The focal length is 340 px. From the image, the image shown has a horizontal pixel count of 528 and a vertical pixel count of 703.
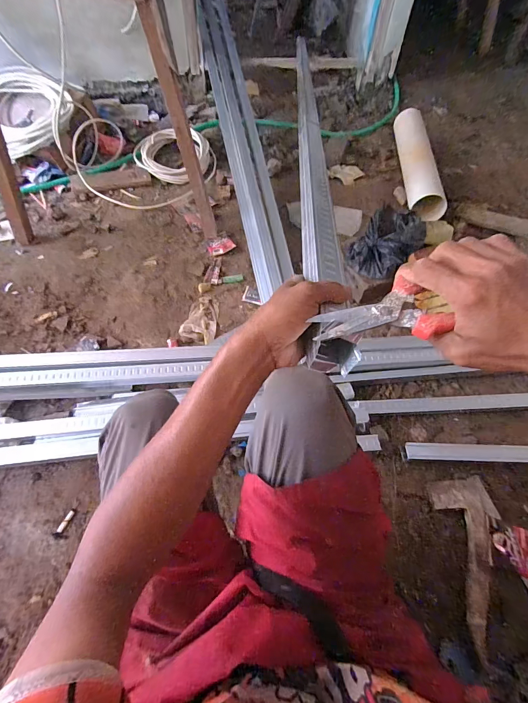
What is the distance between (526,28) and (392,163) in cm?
125.8

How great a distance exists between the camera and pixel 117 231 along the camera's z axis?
1202mm

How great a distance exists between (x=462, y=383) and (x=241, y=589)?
754 mm

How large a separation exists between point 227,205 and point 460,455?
111.9cm

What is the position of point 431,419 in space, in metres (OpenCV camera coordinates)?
(0.399, 0.161, 0.799)

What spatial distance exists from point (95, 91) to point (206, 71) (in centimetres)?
52.6

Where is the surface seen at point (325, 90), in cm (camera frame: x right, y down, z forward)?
(30.1, -127.2, 163.8)

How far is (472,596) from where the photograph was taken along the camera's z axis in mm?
602

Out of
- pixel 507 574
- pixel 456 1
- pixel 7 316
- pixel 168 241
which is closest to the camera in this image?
pixel 507 574

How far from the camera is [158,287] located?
1.06 m

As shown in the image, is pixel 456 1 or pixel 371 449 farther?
pixel 456 1

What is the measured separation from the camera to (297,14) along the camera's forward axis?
6.765ft

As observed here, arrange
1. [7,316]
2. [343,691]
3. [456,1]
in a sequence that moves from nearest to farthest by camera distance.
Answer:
[343,691] < [7,316] < [456,1]

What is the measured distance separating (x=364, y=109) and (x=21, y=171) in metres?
1.56

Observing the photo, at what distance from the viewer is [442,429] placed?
79.7 centimetres

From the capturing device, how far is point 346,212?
1186 mm

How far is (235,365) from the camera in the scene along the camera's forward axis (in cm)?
28.4

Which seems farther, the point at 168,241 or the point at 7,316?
the point at 168,241

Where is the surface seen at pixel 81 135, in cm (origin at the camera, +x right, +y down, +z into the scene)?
(-68.8, -81.6, 126.8)

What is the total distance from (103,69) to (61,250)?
3.342ft

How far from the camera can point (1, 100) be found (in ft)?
4.17

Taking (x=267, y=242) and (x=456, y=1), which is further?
(x=456, y=1)

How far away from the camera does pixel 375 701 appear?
0.915ft
